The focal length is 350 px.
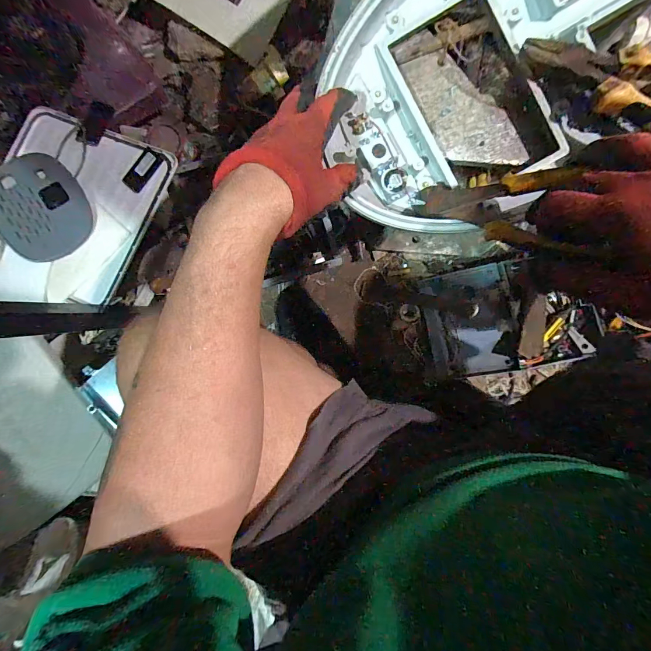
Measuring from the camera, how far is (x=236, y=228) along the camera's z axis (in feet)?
0.724

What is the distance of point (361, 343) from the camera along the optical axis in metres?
0.739

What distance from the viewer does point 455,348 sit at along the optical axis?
71.8cm

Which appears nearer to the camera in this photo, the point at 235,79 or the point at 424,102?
the point at 424,102

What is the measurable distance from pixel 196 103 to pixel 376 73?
51.1 centimetres

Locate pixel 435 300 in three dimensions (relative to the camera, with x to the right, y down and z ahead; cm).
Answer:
(22.5, -5.2, 72.8)

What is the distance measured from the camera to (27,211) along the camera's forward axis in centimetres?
57.9

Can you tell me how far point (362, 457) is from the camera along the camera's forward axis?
32.5cm

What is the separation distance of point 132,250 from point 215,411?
1.521 ft

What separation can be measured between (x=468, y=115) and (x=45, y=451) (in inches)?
32.43

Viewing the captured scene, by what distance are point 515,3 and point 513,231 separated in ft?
0.841

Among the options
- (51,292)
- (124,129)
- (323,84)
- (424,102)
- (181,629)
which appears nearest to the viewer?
(181,629)

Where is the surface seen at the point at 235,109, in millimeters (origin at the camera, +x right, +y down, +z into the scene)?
(-186, -444, 695)

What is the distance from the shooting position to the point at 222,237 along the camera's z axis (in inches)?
8.75

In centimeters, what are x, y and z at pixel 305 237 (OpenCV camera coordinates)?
(-3.8, -17.3, 67.3)

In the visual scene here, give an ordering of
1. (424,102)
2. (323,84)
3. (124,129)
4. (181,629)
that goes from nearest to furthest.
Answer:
(181,629) → (323,84) → (424,102) → (124,129)

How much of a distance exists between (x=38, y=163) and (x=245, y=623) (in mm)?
759

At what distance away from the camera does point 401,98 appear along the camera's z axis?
13.94 inches

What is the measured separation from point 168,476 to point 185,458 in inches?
0.52

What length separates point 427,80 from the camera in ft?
1.211

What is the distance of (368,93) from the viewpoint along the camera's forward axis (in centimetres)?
34.6

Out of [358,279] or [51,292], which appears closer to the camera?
[51,292]

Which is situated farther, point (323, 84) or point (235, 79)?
point (235, 79)
